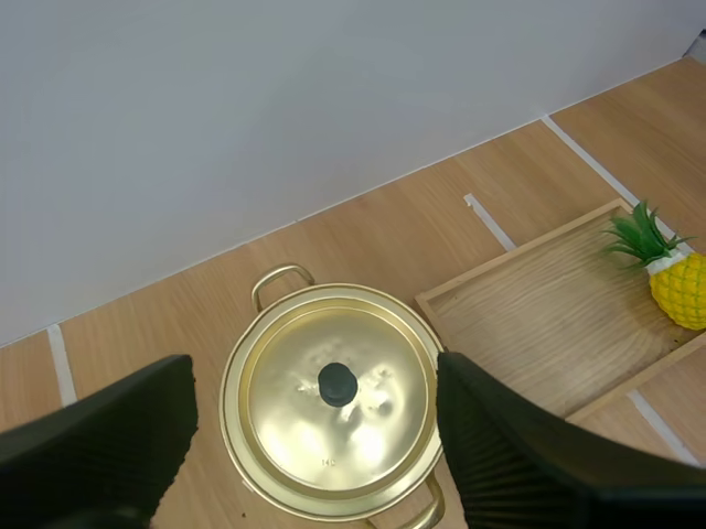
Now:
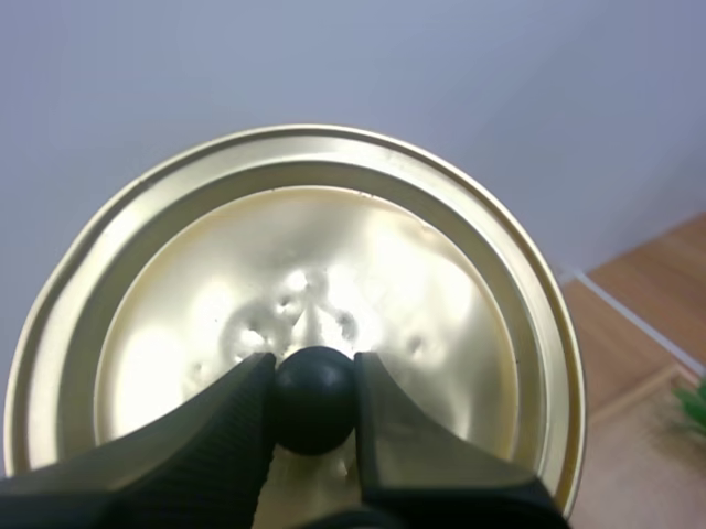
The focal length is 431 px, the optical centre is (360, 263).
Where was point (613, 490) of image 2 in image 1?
[542, 299]
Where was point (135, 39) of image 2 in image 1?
out of view
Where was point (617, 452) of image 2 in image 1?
[551, 269]
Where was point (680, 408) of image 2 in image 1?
[612, 235]
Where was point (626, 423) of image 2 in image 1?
[563, 247]
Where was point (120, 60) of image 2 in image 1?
out of view
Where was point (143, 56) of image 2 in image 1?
out of view
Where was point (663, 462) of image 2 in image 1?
[589, 277]
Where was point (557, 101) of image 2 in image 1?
out of view
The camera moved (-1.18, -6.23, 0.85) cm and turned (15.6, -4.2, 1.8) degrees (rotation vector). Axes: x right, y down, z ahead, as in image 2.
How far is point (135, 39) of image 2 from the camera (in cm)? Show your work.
In image 1: out of view, so can't triangulate
Depth ≈ 17.3 cm
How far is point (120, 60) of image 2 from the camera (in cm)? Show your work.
In image 1: out of view, so can't triangulate
Depth ≈ 17.5 cm
